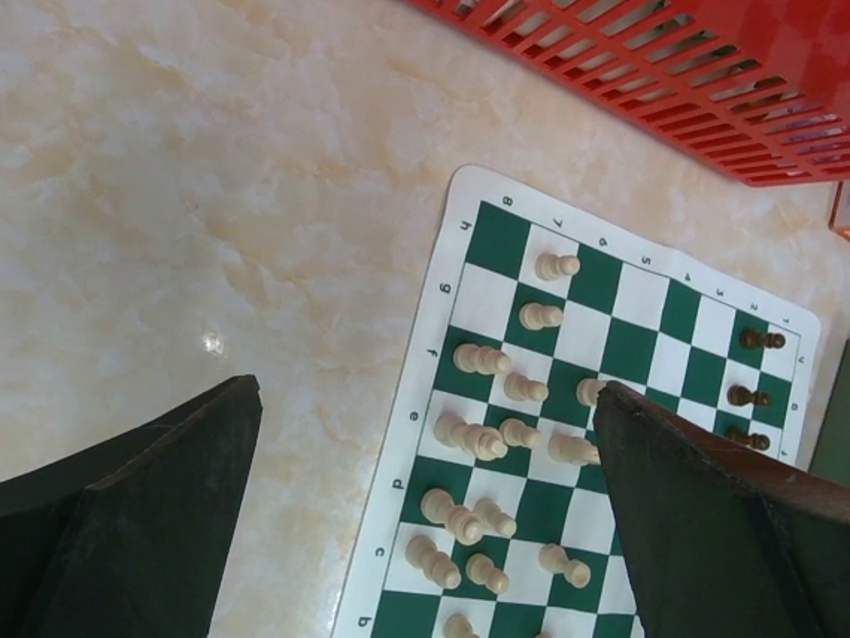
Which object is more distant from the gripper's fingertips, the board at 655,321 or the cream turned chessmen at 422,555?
The board
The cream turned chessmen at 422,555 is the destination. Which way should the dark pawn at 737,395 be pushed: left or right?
Left
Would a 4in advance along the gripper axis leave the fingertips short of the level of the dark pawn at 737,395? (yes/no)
Yes
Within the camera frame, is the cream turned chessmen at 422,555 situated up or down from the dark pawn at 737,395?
Down
